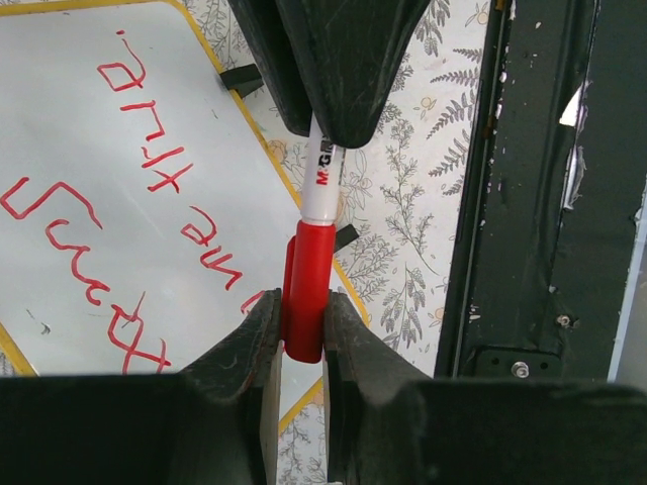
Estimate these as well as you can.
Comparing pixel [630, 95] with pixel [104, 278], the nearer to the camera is pixel [104, 278].
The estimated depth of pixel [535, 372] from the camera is 15 inches.
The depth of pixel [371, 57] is 4 inches.
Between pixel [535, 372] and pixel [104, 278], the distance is 13 inches.
